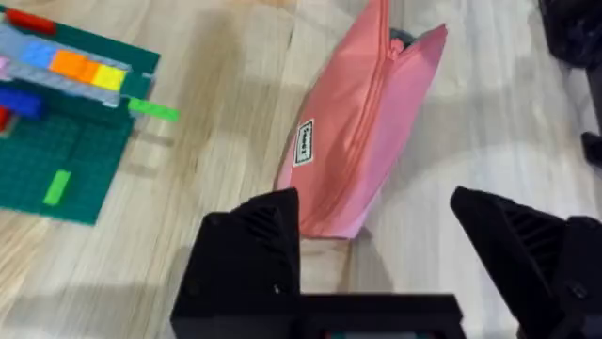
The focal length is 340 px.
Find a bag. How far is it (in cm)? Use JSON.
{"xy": [362, 123], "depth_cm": 23.6}
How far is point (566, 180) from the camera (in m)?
0.419
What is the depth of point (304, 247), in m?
0.287
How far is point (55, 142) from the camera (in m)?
0.251
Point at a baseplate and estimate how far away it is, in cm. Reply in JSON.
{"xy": [56, 141], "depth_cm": 25.1}
